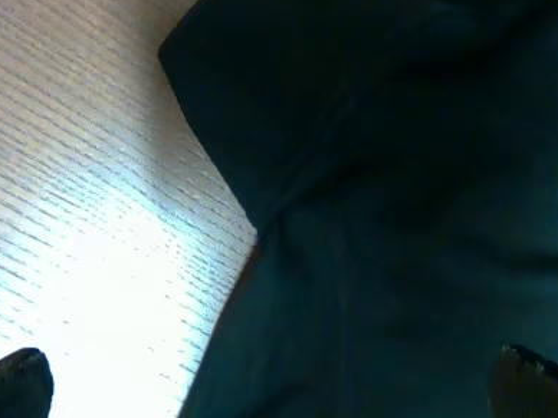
The surface at column 160, row 81 — depth?
Options: 248mm | 173mm
173mm

At what distance from the camera does the surface at column 506, row 344 appear?
Options: 121mm | 218mm
218mm

How much distance lies between the surface at column 387, row 193 and the surface at column 160, row 81, point to point?
Options: 101mm | 145mm
101mm

The surface at column 378, row 231: less than 400mm from camera?
Options: No | Yes
Yes

What's the camera depth reading for the surface at column 348, row 341?
Options: 208mm | 115mm
208mm

camera to the surface at column 66, row 387 distance pls
Options: 409mm | 194mm
194mm

Find the distance between the surface at column 397, row 82 and the camera.
Options: 278mm | 624mm | 185mm | 416mm
185mm

How far off is the surface at column 387, row 193 from whoever took this picture?
Options: 97mm | 195mm
195mm

